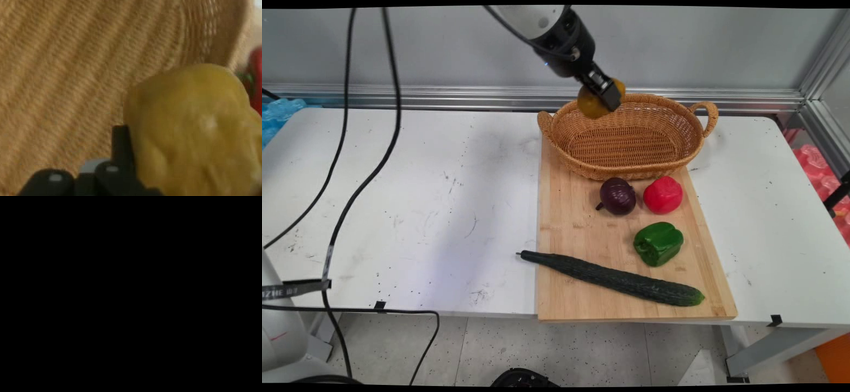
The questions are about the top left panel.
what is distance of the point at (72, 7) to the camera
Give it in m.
Somewhere near 0.471 metres.

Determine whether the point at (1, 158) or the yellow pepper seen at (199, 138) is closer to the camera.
Closer: the yellow pepper seen at (199, 138)

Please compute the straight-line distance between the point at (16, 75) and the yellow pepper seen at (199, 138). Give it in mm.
Somewhere around 324 millimetres.

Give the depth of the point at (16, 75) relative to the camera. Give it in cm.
Around 44.9 centimetres.

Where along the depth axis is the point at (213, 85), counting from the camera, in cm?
About 16.5 centimetres.

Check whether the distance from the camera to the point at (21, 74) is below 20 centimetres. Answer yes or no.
No

